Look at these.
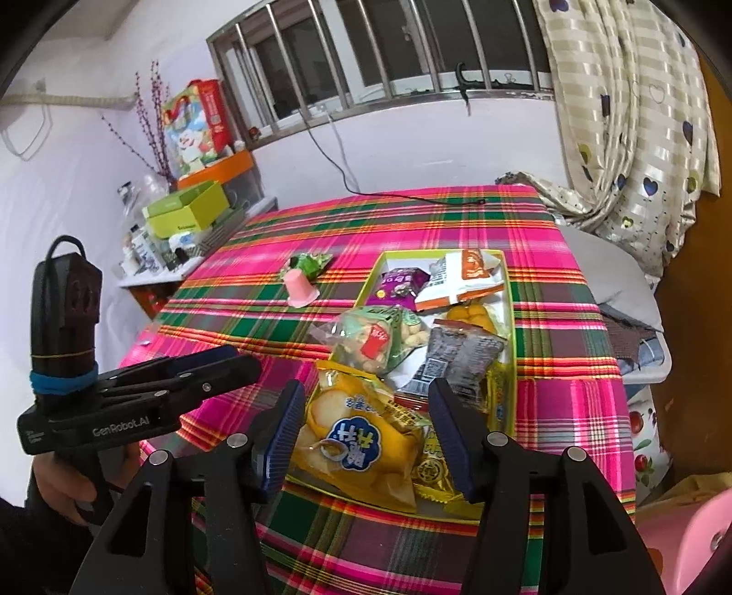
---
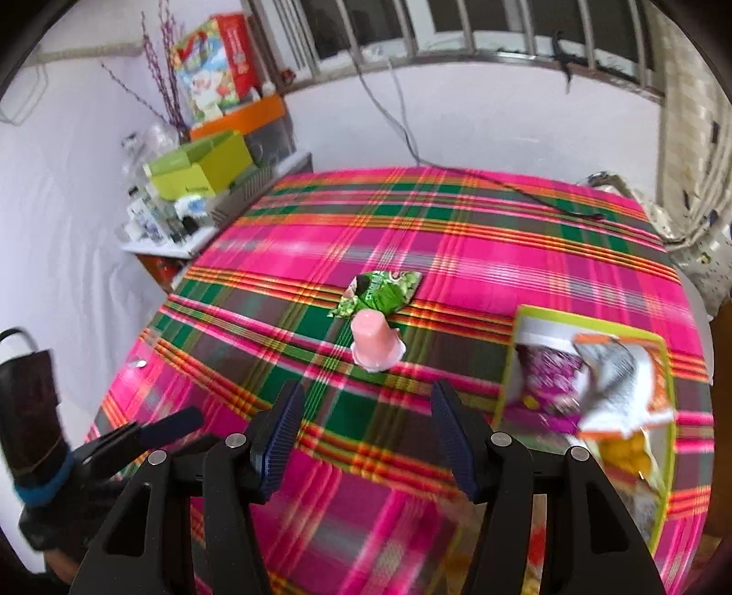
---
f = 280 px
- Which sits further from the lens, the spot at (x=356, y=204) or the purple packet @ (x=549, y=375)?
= spot at (x=356, y=204)
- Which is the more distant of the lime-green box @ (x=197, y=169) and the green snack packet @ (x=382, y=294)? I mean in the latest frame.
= lime-green box
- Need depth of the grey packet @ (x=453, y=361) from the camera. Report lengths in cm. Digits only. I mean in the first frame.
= 18.2
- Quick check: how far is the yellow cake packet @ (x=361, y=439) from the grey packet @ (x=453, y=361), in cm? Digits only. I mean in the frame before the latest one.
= 7.9
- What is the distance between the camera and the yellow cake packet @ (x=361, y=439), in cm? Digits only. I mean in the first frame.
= 16.1
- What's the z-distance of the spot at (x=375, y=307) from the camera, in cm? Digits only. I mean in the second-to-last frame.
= 26.4
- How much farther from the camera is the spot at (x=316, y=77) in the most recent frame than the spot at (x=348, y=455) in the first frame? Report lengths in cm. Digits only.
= 40.3
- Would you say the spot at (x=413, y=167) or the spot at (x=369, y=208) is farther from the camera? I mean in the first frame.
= spot at (x=413, y=167)
